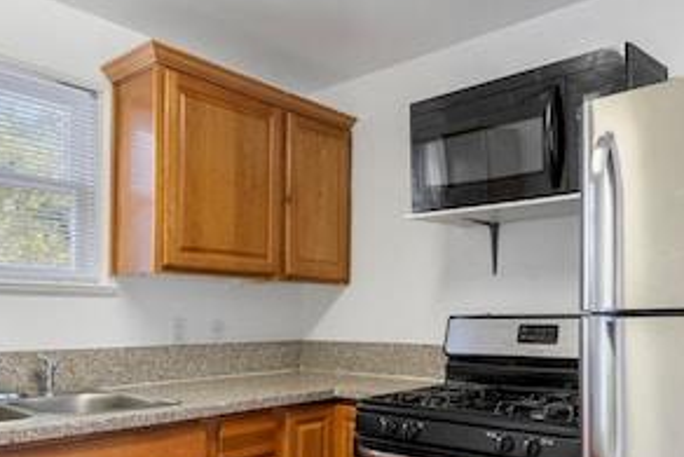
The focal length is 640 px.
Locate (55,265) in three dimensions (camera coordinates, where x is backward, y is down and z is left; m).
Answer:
(-2.41, 0.15, 1.12)

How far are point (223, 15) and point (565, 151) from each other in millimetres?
1473

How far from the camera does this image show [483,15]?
9.14ft

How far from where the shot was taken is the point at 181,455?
6.52 feet

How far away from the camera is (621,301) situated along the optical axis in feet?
5.07

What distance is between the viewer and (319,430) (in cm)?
250

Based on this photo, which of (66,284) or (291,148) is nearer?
(66,284)

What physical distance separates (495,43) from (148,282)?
1.82 metres

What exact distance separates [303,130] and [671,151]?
179 centimetres

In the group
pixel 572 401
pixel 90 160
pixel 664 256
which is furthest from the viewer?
pixel 90 160

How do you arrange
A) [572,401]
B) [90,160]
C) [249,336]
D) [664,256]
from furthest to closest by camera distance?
[249,336] > [90,160] > [572,401] > [664,256]

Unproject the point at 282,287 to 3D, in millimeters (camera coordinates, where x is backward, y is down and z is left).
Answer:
(-3317, 319, 321)

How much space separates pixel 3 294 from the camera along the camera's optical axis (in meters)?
2.21

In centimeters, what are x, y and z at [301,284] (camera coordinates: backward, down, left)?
(-339, 31, 23)

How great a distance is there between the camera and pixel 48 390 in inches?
86.9

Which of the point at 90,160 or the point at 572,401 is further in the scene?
the point at 90,160

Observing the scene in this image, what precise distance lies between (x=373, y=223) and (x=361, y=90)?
0.70 metres

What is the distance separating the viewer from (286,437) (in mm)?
2361

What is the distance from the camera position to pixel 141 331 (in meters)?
2.63

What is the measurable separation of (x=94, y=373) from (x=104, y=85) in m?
1.17

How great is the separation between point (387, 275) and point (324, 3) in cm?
125

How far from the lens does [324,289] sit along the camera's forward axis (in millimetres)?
3375

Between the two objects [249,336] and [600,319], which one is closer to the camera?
[600,319]
